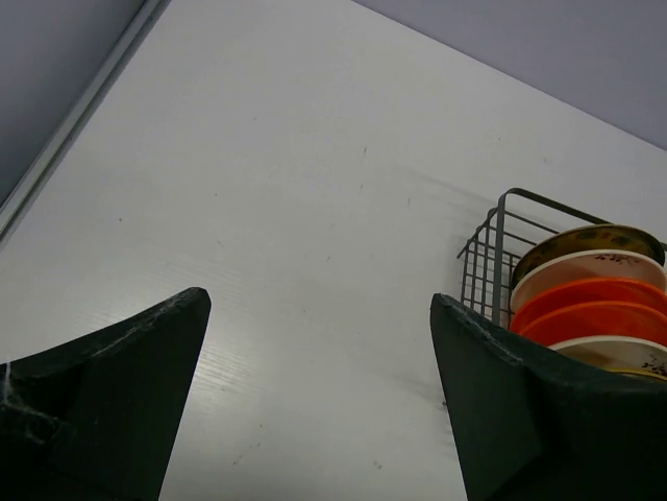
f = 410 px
What side-to-side motion aligns the claw with the dark yellow patterned plate at pixel (617, 237)?
Right 288 mm

Report the distance the orange plate at pixel (573, 292) lies ahead of the fingertips along the gripper's heading.
Approximately 137 mm

Tell me if the orange plate at pixel (573, 292) is further right than the fingers.
Yes

How much further along its pointing direction must the tool tip go to reach the level of the dark yellow patterned plate at pixel (617, 237)?
Approximately 191 mm

